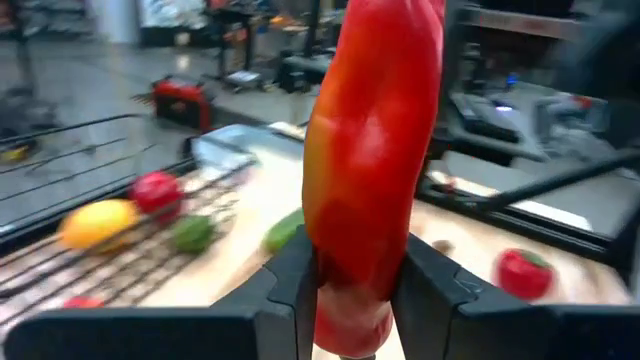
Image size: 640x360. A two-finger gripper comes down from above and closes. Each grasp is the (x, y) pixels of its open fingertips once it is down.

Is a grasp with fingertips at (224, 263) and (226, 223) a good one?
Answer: No

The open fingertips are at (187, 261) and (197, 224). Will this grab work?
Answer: Yes

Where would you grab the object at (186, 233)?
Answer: [[164, 237], [225, 246]]

